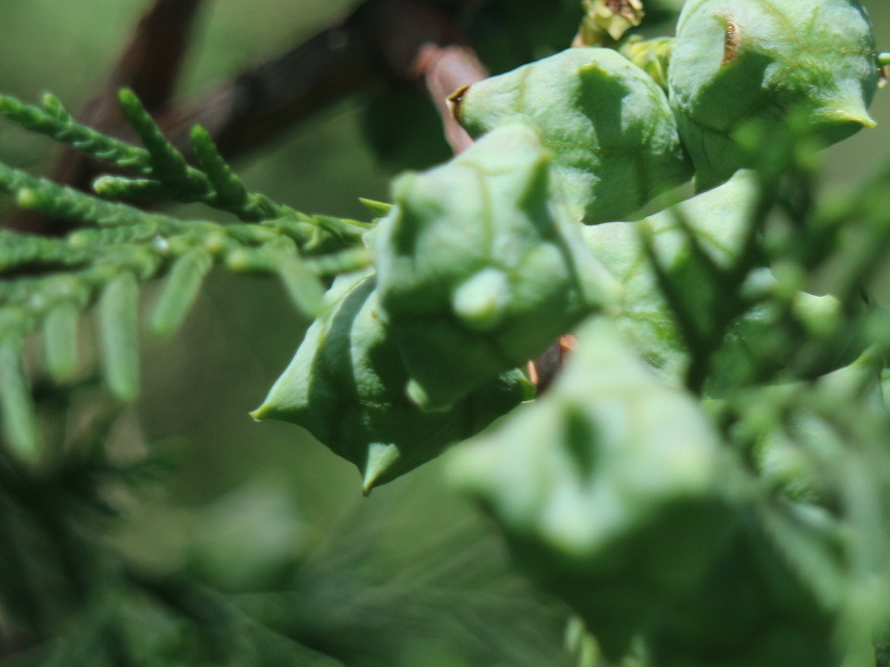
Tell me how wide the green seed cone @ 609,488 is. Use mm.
16 mm.
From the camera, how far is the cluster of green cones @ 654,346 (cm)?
10.1 cm.
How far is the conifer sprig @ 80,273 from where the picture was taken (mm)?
101 mm.
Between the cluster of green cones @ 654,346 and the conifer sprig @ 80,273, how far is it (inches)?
1.5 in.
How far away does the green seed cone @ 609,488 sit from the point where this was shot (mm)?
80 mm.
